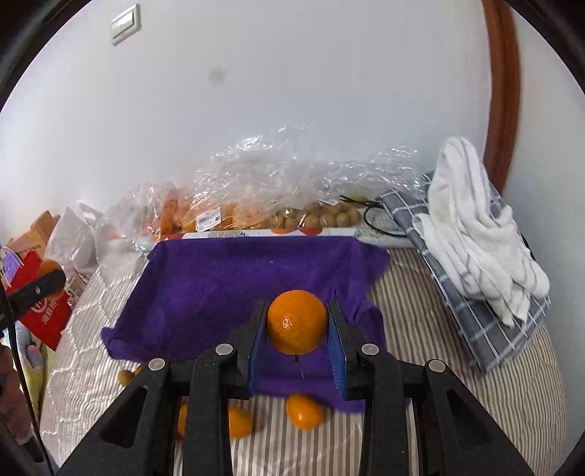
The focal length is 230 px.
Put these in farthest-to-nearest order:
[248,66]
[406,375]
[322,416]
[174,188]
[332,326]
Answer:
[174,188]
[248,66]
[322,416]
[332,326]
[406,375]

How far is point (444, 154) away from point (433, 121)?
0.154 m

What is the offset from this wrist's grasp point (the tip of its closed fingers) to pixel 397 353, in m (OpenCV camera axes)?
(0.114, 0.082, 0.091)

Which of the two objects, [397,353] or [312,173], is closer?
[397,353]

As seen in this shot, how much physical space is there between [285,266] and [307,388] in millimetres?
185

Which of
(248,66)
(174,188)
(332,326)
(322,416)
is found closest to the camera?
(332,326)

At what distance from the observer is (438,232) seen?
25.4cm

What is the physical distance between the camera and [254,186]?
390mm

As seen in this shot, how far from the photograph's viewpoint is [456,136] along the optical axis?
1.161 feet

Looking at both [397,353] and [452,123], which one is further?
[452,123]

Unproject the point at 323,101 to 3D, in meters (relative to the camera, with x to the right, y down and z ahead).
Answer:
(0.049, -0.268, 0.343)

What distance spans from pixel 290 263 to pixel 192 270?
0.162 m

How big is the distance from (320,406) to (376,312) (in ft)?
0.373

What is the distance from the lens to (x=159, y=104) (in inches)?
12.93

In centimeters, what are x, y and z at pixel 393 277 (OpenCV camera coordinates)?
(13.9, 4.0, 30.2)

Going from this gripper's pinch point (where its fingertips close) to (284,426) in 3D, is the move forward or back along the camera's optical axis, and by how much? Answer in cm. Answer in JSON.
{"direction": "forward", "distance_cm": 4.7}

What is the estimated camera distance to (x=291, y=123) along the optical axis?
37.3cm

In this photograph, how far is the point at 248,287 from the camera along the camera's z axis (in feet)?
1.013

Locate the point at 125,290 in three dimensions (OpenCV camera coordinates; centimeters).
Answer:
(-32.0, 7.6, 32.7)

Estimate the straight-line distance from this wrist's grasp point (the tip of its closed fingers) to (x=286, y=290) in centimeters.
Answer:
17.0

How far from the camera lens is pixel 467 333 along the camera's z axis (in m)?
0.193

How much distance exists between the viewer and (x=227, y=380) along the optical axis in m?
0.065

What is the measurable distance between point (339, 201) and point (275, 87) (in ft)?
0.792

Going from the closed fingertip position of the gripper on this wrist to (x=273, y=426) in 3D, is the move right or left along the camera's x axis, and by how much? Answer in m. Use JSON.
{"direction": "left", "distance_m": 0.025}

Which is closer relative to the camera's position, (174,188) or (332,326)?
(332,326)

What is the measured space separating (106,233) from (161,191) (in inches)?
6.87

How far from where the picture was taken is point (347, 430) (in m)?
0.166
